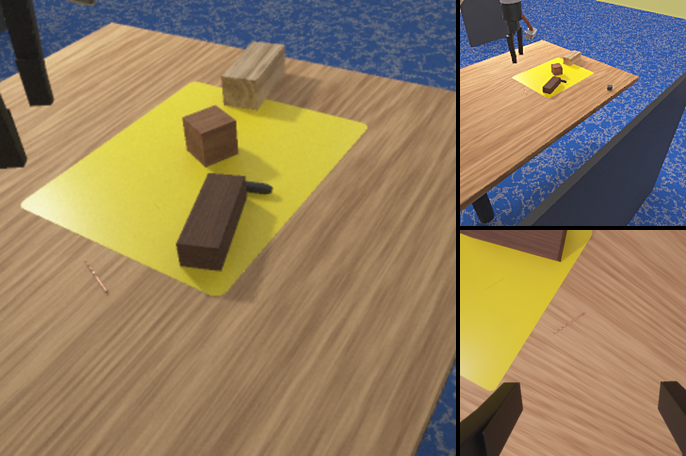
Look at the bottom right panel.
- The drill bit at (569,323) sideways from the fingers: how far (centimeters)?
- 2.8 centimeters to the left
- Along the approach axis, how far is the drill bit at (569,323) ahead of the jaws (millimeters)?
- 177 millimeters
